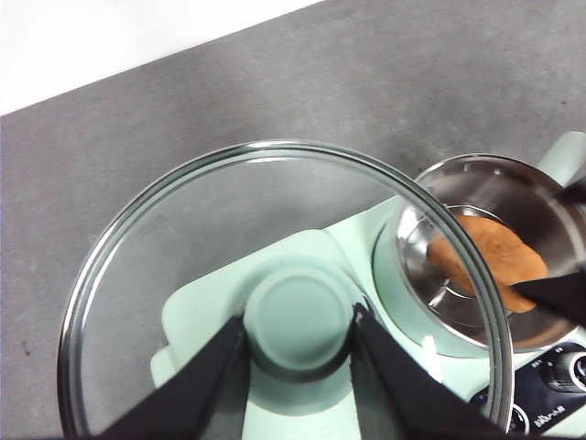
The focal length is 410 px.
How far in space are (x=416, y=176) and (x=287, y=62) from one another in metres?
0.224

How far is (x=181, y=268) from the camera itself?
446 mm

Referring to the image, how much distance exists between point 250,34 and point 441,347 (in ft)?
1.492

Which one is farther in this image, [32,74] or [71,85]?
[71,85]

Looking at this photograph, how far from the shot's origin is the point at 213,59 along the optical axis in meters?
0.546

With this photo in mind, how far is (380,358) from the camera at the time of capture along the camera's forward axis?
8.9cm

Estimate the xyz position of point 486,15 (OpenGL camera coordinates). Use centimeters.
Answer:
(26.2, 28.8, -58.7)

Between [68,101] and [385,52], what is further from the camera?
[385,52]

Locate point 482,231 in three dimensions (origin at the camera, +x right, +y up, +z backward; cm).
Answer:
(15.0, -0.9, -34.2)

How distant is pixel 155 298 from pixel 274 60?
0.332 m

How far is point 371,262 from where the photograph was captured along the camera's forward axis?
393mm

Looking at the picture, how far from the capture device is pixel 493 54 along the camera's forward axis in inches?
22.09

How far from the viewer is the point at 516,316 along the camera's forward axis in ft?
1.052

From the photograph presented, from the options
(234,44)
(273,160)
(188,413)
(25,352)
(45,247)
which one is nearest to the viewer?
(188,413)

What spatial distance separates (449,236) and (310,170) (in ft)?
1.093

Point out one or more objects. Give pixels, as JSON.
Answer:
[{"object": "potato", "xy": [490, 259]}]

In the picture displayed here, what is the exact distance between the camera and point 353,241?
15.73 inches

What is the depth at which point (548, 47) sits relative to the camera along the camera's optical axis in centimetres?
57.0
